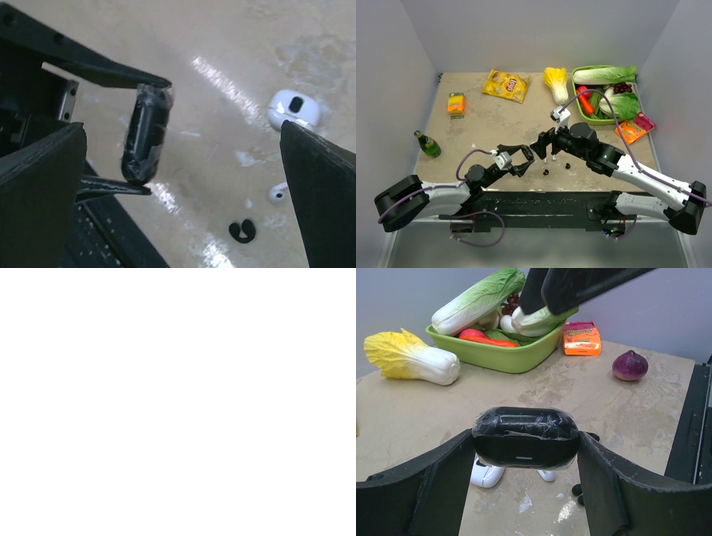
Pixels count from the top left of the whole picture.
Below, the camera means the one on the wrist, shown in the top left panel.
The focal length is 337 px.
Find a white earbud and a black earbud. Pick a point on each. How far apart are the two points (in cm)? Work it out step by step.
White earbud: pixel (277, 193), depth ≈ 33.9 cm
Black earbud: pixel (243, 230), depth ≈ 34.4 cm
Gap in the image plane ≈ 5.2 cm
Depth gap = 34.4 − 33.9 = 0.5 cm
Straight-line distance = √(gap in the image plane² + depth gap²) = √(5.2² + 0.5²) = 5.2 cm
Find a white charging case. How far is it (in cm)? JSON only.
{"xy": [294, 109], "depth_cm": 35.4}
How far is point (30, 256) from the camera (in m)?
0.10
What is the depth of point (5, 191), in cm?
8.2
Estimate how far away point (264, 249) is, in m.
0.34
